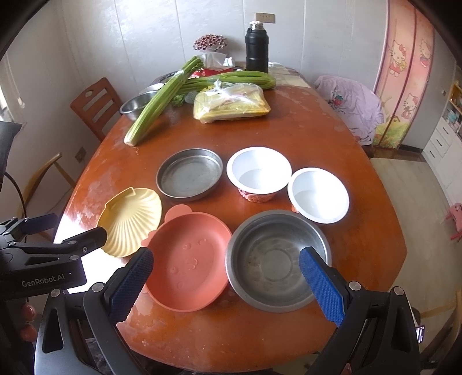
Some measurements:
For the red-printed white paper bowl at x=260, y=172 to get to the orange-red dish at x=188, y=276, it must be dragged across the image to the left.
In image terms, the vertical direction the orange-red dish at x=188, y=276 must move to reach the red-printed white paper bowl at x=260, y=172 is up.
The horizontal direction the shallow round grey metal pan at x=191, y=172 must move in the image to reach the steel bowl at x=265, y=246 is right.
